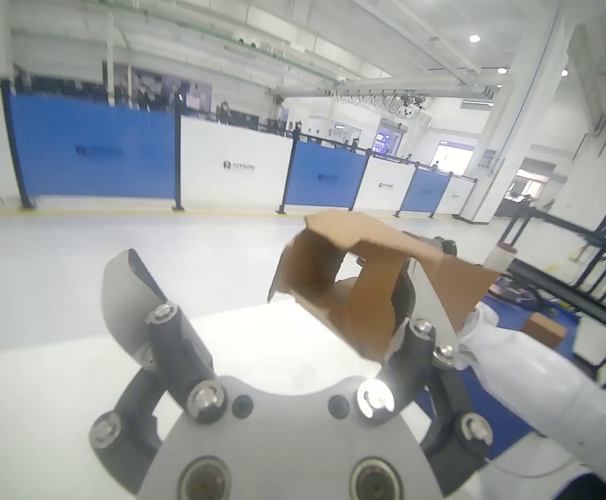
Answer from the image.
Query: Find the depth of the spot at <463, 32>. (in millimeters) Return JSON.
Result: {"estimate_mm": 4418}
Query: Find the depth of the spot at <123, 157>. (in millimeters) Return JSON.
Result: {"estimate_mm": 2325}
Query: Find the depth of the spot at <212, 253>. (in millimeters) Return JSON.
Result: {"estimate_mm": 2162}
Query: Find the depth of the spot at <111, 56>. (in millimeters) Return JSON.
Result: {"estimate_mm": 3956}
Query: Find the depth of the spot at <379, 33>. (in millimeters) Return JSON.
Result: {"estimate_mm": 4708}
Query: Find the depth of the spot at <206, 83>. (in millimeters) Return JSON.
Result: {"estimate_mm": 4990}
